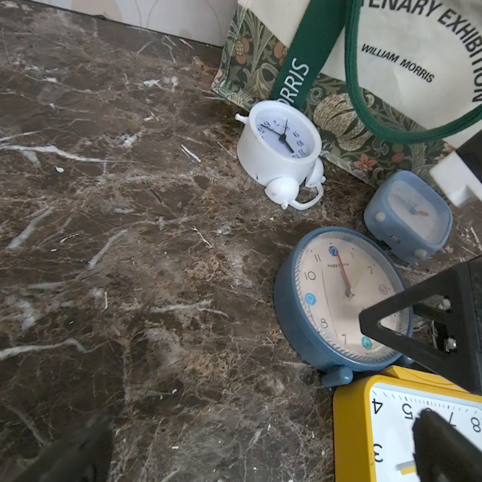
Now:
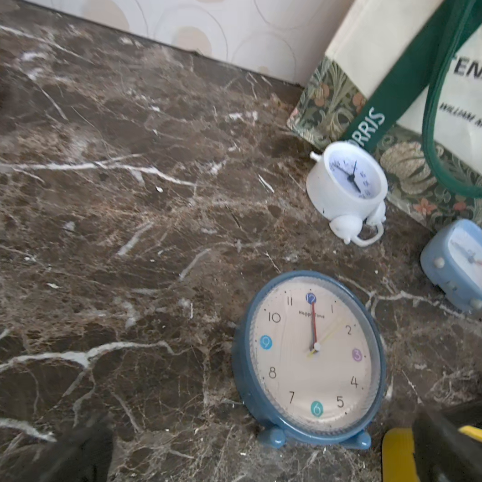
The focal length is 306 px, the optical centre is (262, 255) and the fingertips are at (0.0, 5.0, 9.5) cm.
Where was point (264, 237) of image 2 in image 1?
[190, 211]
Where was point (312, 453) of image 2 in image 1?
[255, 432]
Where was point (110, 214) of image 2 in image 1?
out of view
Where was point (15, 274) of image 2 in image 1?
out of view
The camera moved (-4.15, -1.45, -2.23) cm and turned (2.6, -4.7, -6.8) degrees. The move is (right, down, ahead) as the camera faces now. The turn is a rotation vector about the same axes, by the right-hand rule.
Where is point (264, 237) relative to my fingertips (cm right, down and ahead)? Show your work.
Match in image 1: (190, 211)
Lens distortion: small
With the camera's turn undone = (190, 211) rotated by (-2.6, 4.7, 6.8) degrees = (221, 219)
Parallax in x = 221 − 264 = -43 px
Pixels from centre = 221 − 262 = -41 px
Depth = (focal length × move right − pixels from centre × move ahead) ÷ parallax = (306 × (-4.15) − (-41) × (-2.23)) ÷ (-43) = (-1269.9 − 91.43) ÷ (-43) = -1361.33 ÷ (-43) = 31.7 cm
Right of the camera ≈ 0.2 cm
Down from the camera ≈ -1.7 cm
Offset = (right, down, depth) − fingertips = (0.2, -1.7, 31.7) − (0.0, 5.0, 9.5) = (0.2, -6.7, 22.2) cm
Would closing now pinch that exact spot? no
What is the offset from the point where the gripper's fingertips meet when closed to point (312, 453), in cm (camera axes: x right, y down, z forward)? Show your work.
Match in image 1: (255, 432)
Lens distortion: small
With the camera's turn undone = (255, 432) rotated by (-2.6, 4.7, 6.8) degrees = (258, 450)
Parallax in x = 258 − 312 = -54 px
Pixels from centre = 258 − 262 = -4 px
Depth = (focal length × move right − pixels from centre × move ahead) ÷ parallax = (306 × (-4.15) − (-4) × (-2.23)) ÷ (-54) = (-1269.9 − 8.92) ÷ (-54) = -1278.82 ÷ (-54) = 23.7 cm
Right of the camera ≈ 3.9 cm
Down from the camera ≈ 14.4 cm
Offset = (right, down, depth) − fingertips = (3.9, 14.4, 23.7) − (0.0, 5.0, 9.5) = (3.9, 9.4, 14.2) cm
Would closing now pinch that exact spot? no
